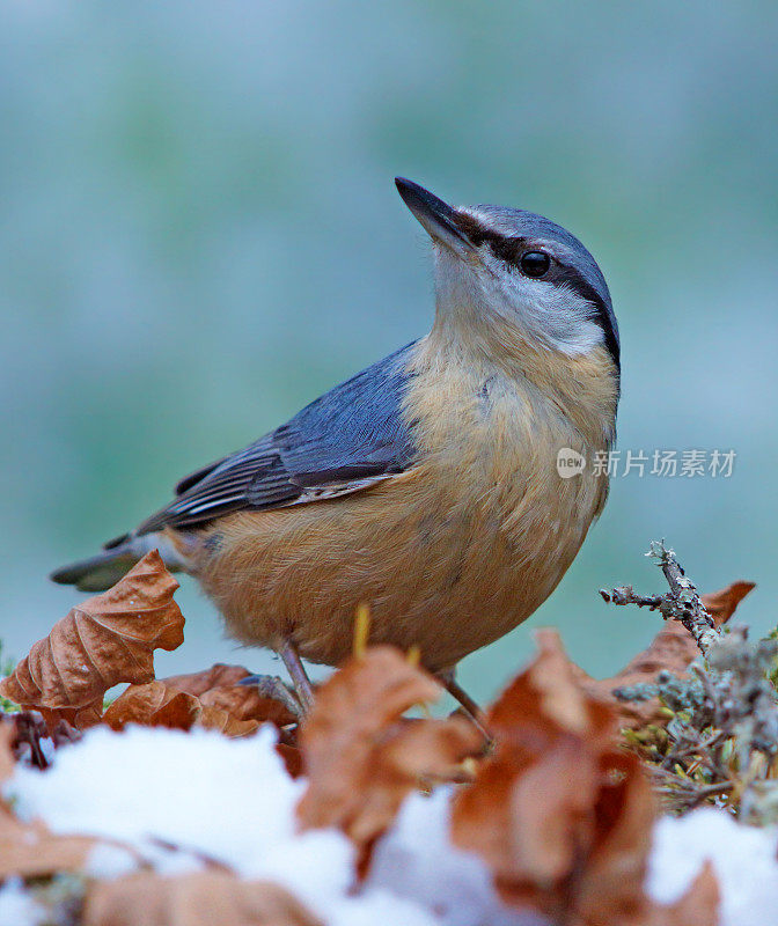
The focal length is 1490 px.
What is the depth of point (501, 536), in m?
0.226
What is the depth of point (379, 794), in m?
0.139
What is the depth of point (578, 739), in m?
0.138
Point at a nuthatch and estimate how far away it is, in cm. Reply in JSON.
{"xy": [413, 465], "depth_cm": 23.2}
